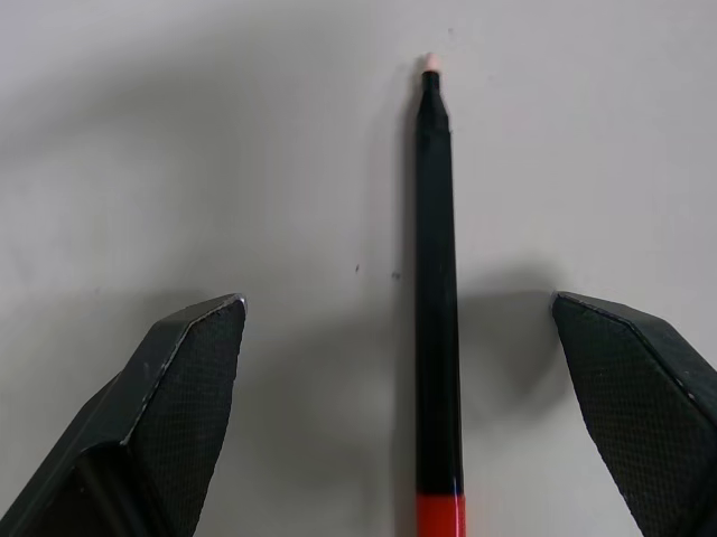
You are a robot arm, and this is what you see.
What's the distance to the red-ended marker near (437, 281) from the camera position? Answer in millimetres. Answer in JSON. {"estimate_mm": 99}
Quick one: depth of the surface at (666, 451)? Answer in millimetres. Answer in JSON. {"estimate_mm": 63}
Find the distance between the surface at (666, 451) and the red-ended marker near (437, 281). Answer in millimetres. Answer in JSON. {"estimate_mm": 51}
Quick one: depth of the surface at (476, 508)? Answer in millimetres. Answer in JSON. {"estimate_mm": 94}
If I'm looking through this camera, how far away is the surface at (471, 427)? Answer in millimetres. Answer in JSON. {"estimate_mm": 98}
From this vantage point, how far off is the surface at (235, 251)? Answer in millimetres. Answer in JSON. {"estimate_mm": 109}
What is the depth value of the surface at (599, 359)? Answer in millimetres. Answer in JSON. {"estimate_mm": 80}
